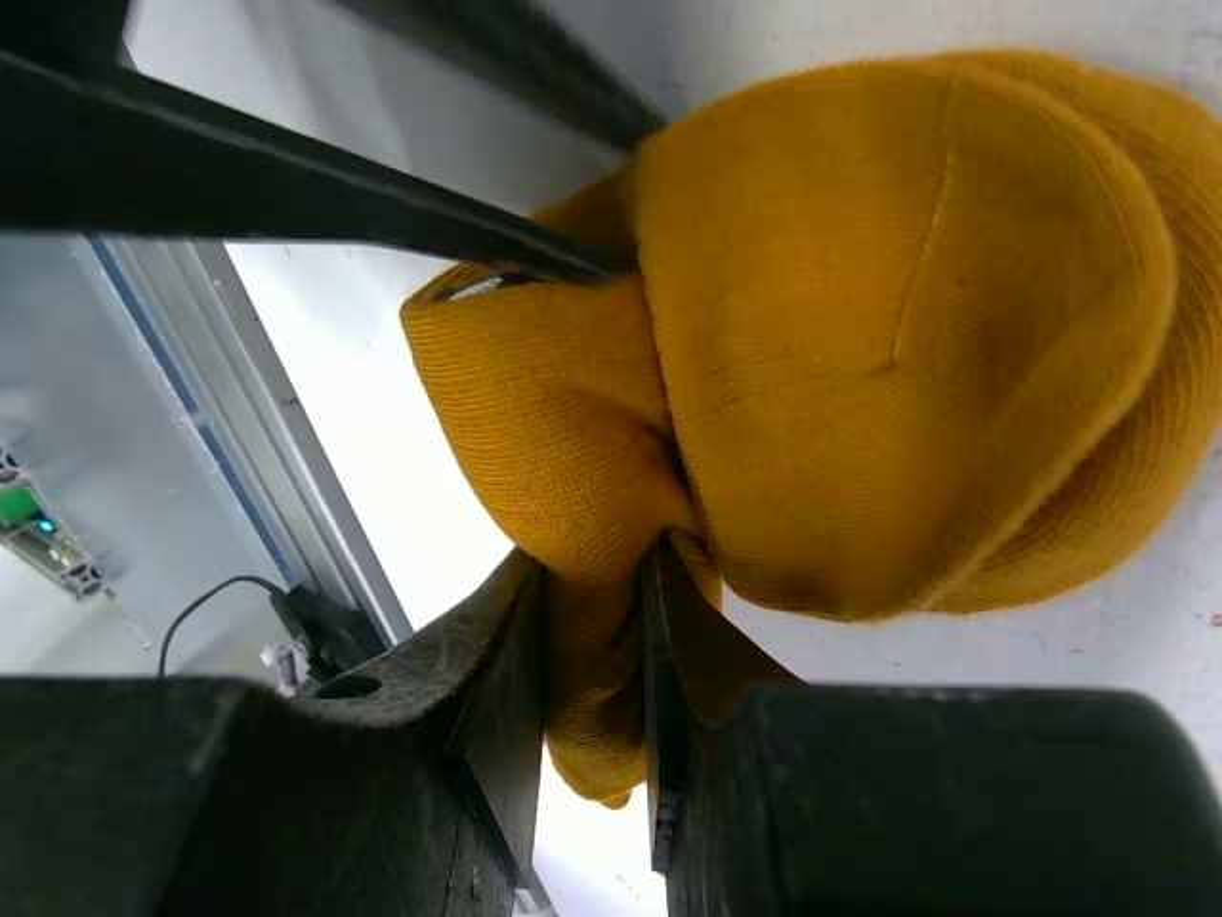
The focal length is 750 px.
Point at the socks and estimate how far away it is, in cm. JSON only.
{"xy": [896, 327], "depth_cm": 10.0}
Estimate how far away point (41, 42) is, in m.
0.06
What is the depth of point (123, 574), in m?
0.57
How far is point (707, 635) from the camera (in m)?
0.09
